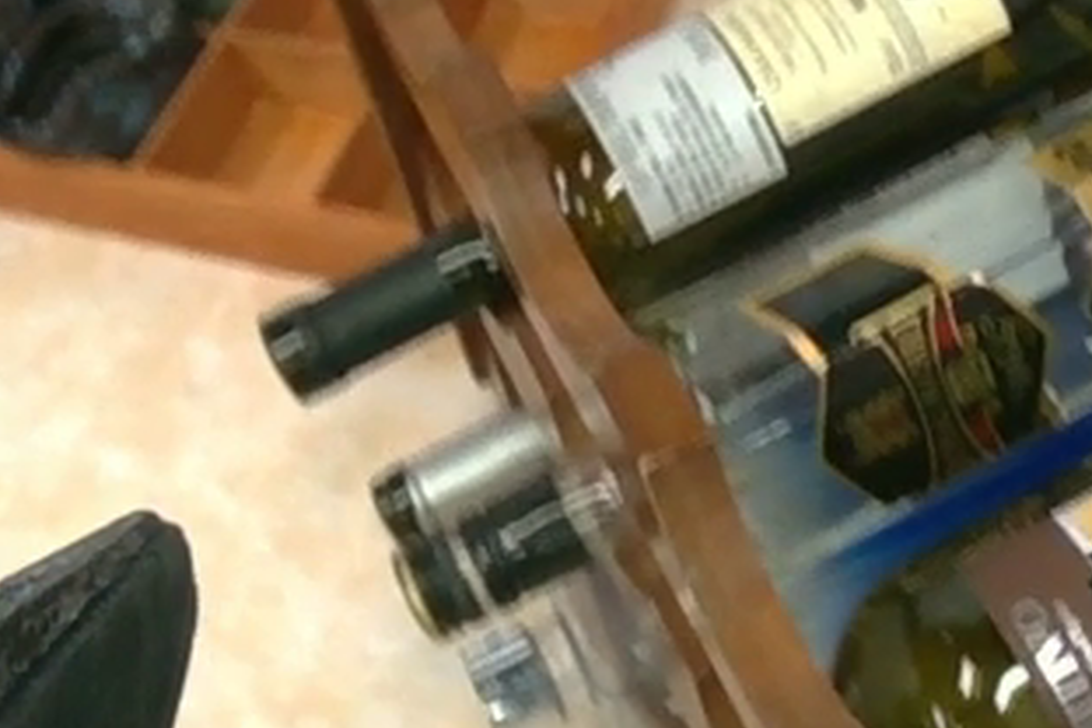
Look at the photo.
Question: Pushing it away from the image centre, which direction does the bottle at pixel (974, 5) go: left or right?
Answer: Right.

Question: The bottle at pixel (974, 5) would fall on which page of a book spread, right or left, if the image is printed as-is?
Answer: Right.

